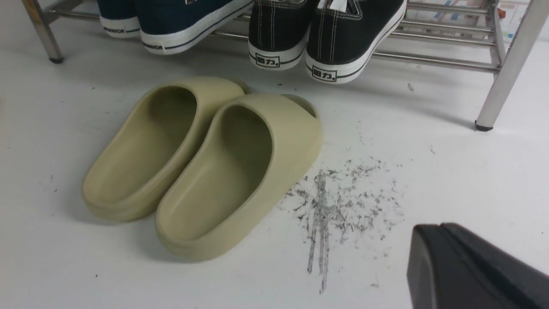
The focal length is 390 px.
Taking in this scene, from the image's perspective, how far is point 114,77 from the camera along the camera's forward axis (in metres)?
0.60

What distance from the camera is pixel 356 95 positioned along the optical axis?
1.811 ft

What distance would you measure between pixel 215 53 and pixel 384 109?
0.956 ft

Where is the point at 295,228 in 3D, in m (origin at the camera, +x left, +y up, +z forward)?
(-0.013, -0.068, 0.395)

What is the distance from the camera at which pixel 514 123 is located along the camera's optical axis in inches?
19.59

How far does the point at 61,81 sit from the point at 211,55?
0.755 feet

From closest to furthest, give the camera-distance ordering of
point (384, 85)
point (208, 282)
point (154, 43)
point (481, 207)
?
point (208, 282)
point (481, 207)
point (154, 43)
point (384, 85)

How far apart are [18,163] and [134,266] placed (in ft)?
0.76

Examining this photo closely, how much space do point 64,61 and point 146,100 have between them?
285 mm

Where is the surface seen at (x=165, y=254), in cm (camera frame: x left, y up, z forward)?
(11.3, -9.0, 37.7)

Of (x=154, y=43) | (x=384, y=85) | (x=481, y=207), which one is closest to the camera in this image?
(x=481, y=207)

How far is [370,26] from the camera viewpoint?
1.431 feet

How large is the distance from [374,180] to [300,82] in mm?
210

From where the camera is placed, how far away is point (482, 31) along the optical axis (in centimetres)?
54.2

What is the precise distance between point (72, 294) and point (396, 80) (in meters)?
0.48

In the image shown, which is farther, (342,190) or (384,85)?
(384,85)

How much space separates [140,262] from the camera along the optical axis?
0.37 metres

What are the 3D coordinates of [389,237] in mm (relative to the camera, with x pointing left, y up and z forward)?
(-105, -75, 384)

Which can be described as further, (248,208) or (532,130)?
(532,130)

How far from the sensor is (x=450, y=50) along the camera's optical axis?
62.3cm

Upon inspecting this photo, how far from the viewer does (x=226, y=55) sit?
634 mm

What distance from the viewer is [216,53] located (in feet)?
2.10

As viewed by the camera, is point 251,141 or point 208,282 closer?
point 208,282
